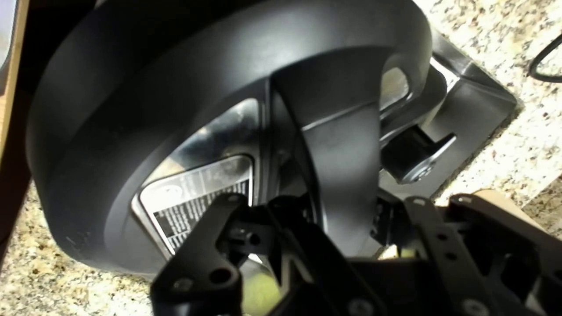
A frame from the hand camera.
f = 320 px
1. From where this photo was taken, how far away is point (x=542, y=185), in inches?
18.2 inches
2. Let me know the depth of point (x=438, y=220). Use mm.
111 millimetres
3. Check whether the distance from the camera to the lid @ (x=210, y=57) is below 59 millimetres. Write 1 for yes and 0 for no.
0
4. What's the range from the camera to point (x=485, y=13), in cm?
35.8 centimetres
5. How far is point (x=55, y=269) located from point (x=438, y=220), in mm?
544 millimetres
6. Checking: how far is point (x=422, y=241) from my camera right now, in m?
0.098 metres
